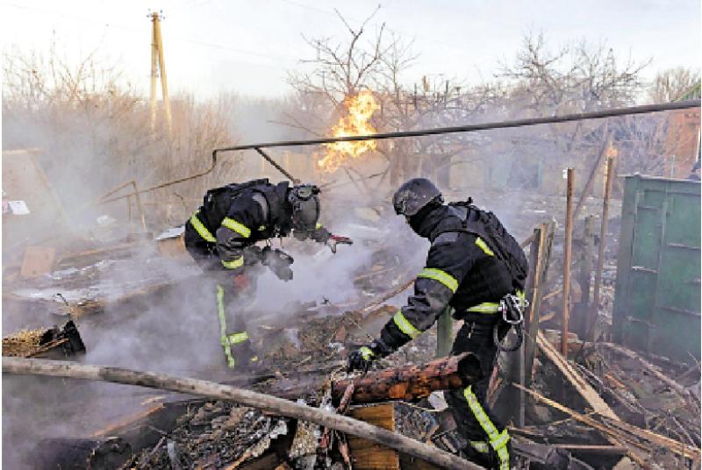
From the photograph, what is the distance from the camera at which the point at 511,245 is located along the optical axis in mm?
3445

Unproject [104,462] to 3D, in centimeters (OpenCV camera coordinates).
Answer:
(-145, 134, 290)

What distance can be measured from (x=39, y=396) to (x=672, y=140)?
20.1 m

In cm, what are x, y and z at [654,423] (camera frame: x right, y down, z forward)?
(259, 161, 422)

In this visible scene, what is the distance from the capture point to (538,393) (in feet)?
14.4

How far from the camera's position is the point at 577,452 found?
3.80 meters

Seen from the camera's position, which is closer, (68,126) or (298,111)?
(68,126)

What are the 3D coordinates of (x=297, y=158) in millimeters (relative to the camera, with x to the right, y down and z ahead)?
(-2882, -4101, 26375)

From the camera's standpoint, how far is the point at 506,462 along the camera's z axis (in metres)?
3.34

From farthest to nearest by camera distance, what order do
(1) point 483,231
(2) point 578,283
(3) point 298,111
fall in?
(3) point 298,111 > (2) point 578,283 > (1) point 483,231

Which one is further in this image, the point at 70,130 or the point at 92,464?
the point at 70,130

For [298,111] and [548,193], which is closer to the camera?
[548,193]

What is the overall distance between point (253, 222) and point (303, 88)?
45.1 ft

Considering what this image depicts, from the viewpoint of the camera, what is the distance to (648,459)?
3.65 metres

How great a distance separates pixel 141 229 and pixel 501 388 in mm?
10323

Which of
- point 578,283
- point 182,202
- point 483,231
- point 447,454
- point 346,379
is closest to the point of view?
point 447,454

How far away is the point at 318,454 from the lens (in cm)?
226

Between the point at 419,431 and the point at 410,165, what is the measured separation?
34.0 ft

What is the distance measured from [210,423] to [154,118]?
50.0ft

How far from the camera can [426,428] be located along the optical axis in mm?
3824

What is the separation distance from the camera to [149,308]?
5609mm

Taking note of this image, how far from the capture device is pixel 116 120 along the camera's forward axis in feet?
51.2

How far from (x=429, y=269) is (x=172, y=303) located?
370 centimetres
